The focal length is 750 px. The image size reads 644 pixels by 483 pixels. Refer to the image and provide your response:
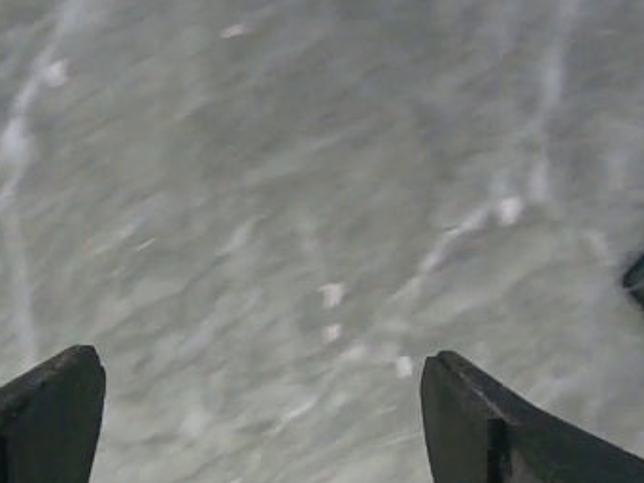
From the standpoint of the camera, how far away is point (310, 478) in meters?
0.30

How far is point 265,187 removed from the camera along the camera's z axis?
1.001 feet

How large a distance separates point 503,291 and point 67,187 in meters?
0.18

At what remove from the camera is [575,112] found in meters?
0.30

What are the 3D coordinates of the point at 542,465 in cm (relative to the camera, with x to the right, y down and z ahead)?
(2.5, 2.6, 8.5)

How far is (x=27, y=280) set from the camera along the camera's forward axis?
30.5cm

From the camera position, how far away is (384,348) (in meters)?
0.30

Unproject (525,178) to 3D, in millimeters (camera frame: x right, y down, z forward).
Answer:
(82, -25, 303)

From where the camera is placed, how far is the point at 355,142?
0.30 metres

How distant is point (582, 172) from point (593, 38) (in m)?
0.05

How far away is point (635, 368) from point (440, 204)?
3.98 inches

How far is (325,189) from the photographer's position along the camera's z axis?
0.999 feet

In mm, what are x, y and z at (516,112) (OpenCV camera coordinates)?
(78, -52, 305)

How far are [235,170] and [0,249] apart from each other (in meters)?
0.10

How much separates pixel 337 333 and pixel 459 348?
0.05m

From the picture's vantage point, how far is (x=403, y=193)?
0.30m

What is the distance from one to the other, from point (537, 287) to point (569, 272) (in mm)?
14

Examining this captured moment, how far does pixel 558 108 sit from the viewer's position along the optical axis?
0.30 m
